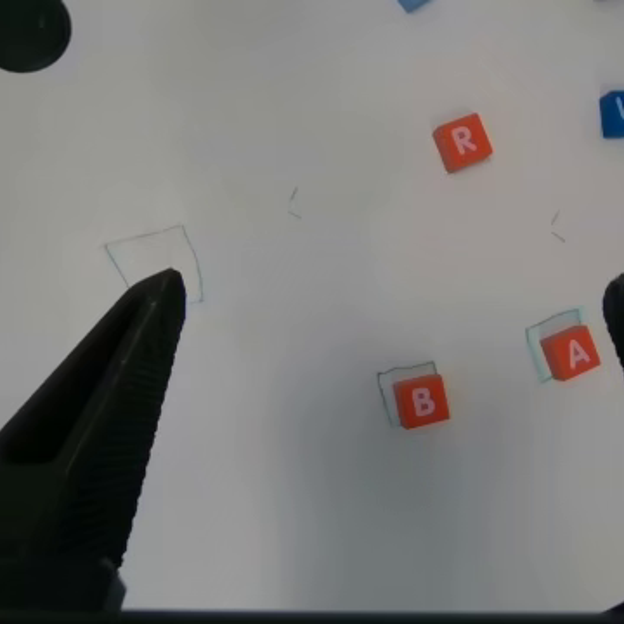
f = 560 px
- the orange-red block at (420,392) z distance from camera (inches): 14
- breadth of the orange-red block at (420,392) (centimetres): 3
